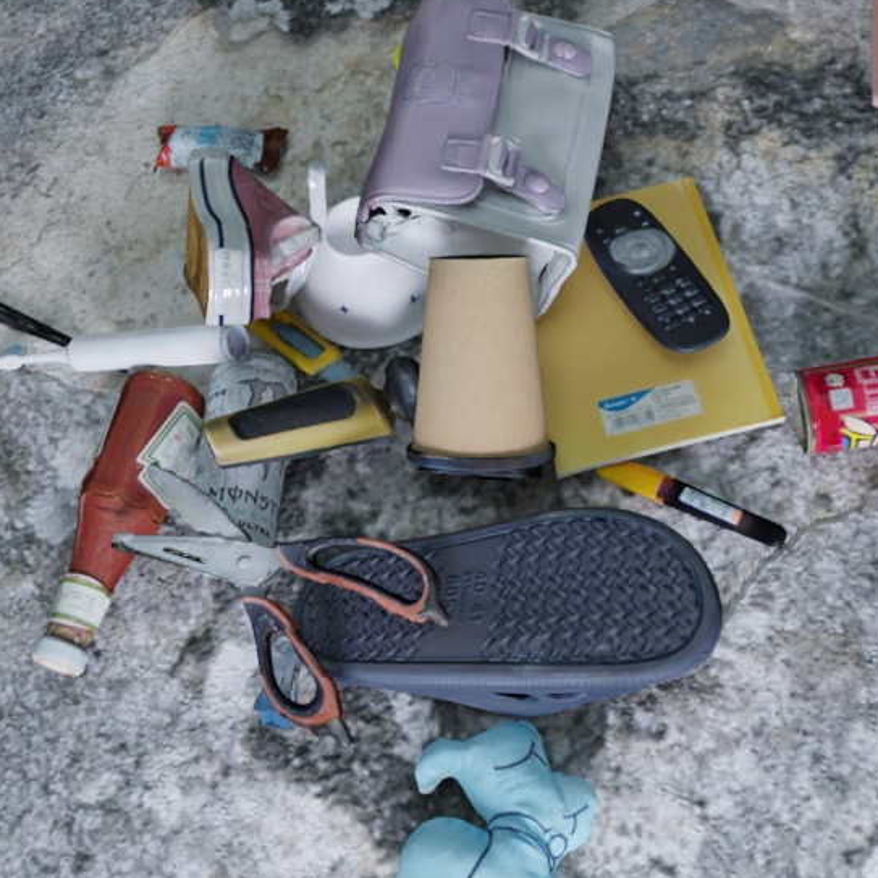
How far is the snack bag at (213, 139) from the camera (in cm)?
111.7
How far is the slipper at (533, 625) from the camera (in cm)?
87.7
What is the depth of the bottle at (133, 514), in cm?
97.2
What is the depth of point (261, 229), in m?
0.942
